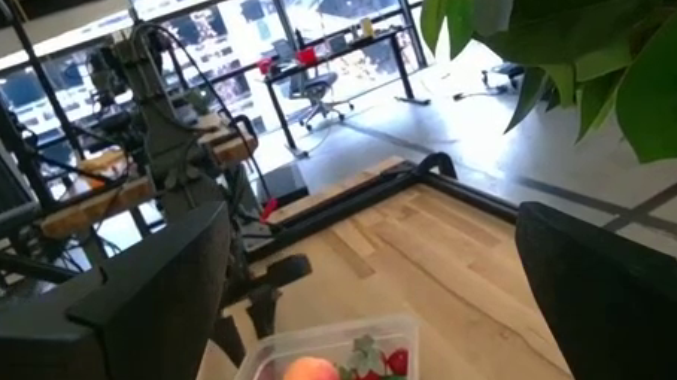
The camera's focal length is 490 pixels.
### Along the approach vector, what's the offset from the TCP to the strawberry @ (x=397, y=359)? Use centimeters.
24.6 cm

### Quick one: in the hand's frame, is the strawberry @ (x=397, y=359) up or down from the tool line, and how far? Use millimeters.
Down 283 mm

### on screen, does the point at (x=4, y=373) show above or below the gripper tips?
Below

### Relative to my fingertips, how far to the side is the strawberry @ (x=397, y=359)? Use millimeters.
Right 38 mm

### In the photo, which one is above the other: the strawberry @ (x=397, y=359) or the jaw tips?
The jaw tips

